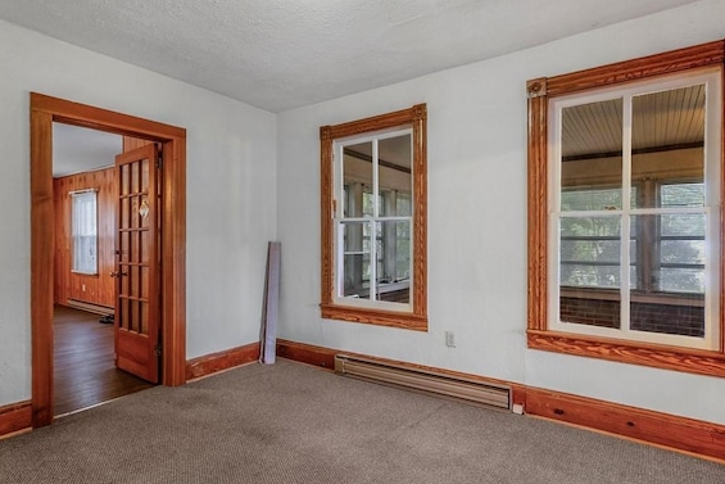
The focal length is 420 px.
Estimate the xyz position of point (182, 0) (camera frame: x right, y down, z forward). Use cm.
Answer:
(-103, -138, 243)

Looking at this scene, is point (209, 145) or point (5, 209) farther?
point (209, 145)

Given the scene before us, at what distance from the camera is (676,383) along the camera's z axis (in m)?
2.59

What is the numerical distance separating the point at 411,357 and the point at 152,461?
6.88ft

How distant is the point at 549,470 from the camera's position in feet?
7.54

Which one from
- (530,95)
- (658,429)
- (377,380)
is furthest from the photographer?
(377,380)

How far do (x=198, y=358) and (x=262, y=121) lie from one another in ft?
8.16

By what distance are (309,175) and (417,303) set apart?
5.78 ft

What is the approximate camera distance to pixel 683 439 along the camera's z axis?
99.6 inches

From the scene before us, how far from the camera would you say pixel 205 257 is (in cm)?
390

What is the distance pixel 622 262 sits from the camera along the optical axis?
2.81 metres

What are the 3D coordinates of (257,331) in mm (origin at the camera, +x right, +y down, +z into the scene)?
(-1115, 952, 4396)

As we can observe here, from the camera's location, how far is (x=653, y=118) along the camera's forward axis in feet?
9.42

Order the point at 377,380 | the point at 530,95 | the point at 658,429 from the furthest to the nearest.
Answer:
the point at 377,380
the point at 530,95
the point at 658,429

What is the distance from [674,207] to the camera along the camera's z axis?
2.68 meters

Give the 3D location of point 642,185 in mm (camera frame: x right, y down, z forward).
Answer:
(1871, -376, 2852)

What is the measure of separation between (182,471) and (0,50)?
281 cm

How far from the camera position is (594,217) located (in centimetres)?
300

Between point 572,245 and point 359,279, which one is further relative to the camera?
point 359,279

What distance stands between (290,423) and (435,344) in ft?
4.41

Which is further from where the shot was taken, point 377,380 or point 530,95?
point 377,380

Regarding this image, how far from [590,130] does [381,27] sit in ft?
5.49

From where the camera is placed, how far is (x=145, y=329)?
3824mm
